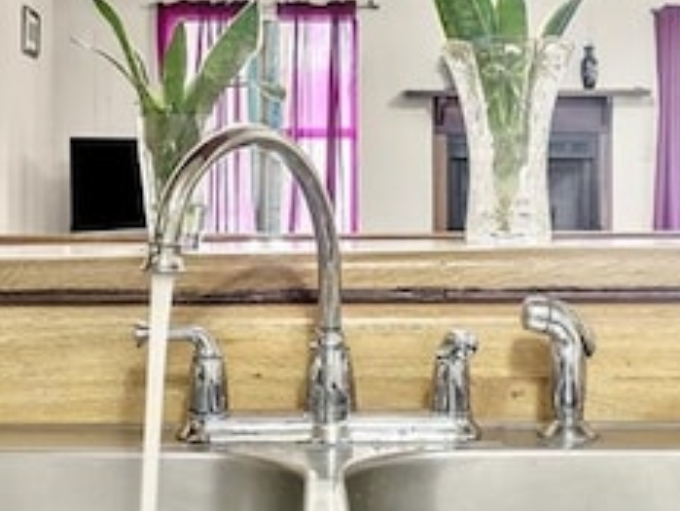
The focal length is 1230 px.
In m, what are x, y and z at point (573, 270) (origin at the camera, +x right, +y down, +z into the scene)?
(0.20, 0.01, 1.05)

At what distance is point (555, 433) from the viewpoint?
37.8 inches

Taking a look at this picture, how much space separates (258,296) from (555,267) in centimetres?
25

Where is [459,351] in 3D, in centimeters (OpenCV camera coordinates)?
(9, 7, 96)

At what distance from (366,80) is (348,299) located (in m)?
6.08

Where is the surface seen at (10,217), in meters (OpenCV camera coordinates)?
(-1.61, -0.19, 5.95)

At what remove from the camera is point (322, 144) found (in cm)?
699

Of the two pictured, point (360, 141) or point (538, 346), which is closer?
point (538, 346)

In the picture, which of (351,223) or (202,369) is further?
(351,223)

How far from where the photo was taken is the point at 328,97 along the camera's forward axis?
6.95 m

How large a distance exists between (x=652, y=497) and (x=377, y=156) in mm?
6208

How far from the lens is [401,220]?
7.17m

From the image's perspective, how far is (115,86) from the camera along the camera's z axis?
689cm

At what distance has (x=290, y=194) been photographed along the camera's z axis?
241 inches

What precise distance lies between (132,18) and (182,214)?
624cm

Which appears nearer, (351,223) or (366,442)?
(366,442)

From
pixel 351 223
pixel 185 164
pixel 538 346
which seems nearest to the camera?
pixel 185 164

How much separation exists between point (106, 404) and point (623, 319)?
43 cm

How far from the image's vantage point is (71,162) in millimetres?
6539

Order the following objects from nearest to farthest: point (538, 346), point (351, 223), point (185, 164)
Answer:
point (185, 164)
point (538, 346)
point (351, 223)

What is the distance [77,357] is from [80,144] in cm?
562

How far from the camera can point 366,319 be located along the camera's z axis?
103cm

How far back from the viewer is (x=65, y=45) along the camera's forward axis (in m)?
6.97
